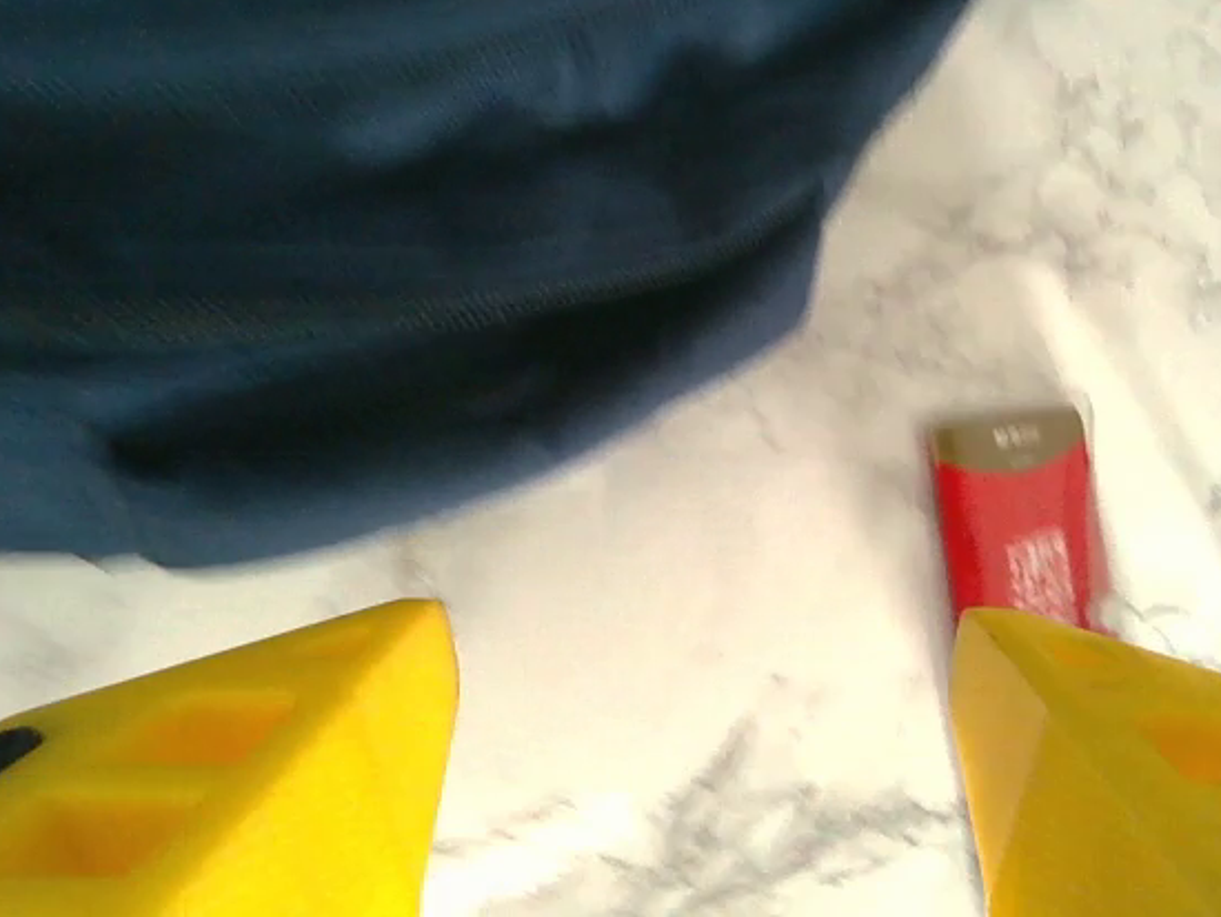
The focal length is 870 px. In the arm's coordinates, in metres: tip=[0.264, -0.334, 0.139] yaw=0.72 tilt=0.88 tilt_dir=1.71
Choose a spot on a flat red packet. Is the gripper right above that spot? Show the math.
Flat red packet: pixel (1015, 518)
Going straight down, the gripper lands at: (404, 592)
Error right in the image ≈ 0.203 m
Error up in the image ≈ 0.022 m
Image right, in the arm's axes = (cos(yaw), sin(yaw)) = (cos(0.72), sin(0.72)) = (0.752, 0.659)
Image up, in the arm's axes = (-sin(yaw), cos(yaw)) = (-0.659, 0.752)
Move = error right × image right + error up × image up = 0.203 × (0.752, 0.659) + 0.022 × (-0.659, 0.752) = (0.138, 0.150) m
Target = tip + move = (0.264, -0.334) + (0.138, 0.150) = (0.402, -0.184) m
Length of the move = √(0.138² + 0.150²) = 0.204 m
Lined up (within 0.02 m)? 0.204 ≥ 0.02, so no
